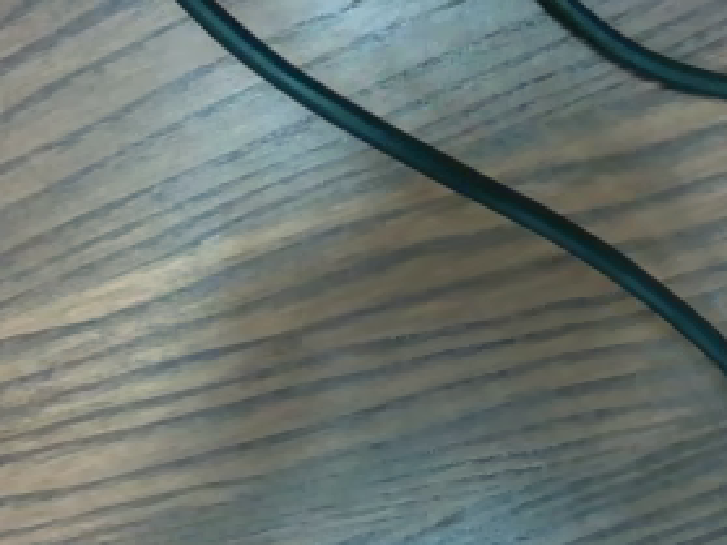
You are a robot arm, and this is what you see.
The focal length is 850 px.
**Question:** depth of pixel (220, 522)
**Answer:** 19 cm

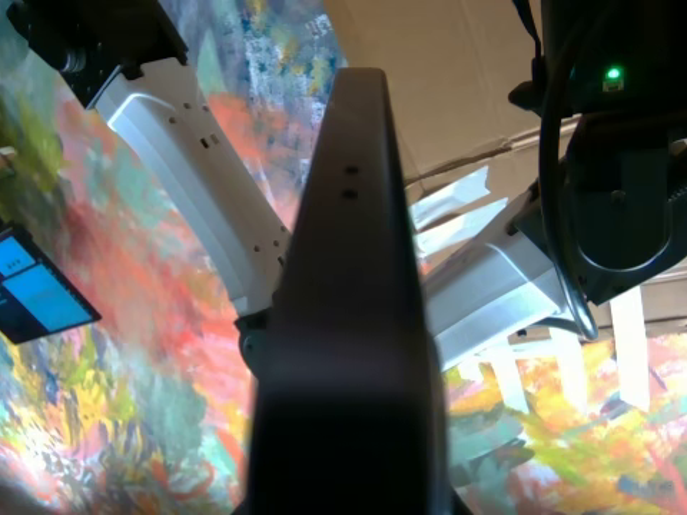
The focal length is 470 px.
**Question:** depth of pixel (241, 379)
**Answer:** 142 cm

